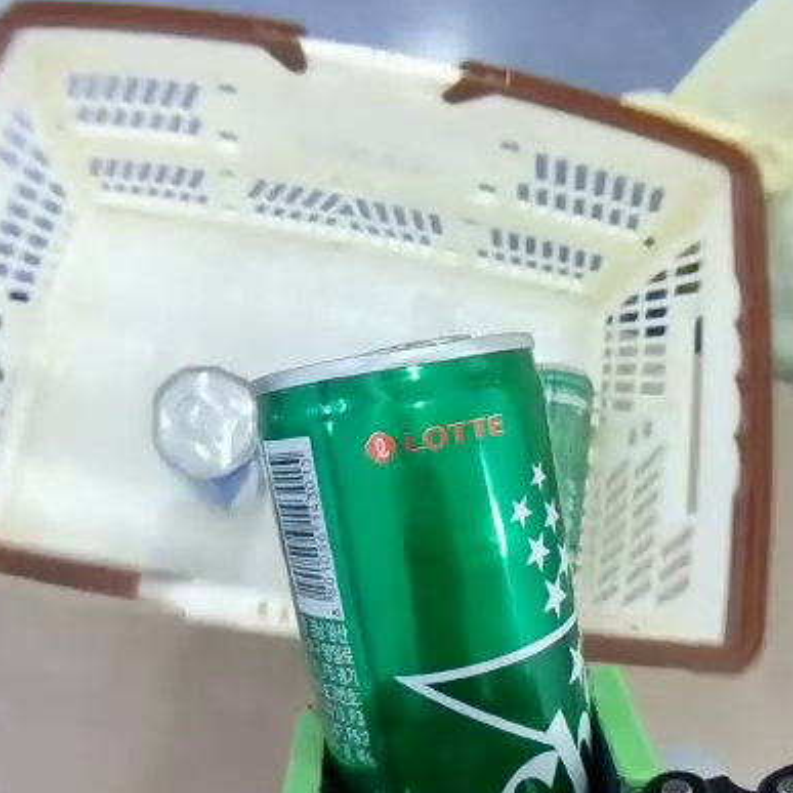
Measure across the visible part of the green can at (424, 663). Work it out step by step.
Physical size ≈ 4.5 cm
Endpoints: (314, 682), (579, 637)
Size in pixels = √((579 - 314)² + (682 - 637)²) = 269 px
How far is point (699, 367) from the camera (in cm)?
34.4
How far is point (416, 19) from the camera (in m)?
1.443
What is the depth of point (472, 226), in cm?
43.7
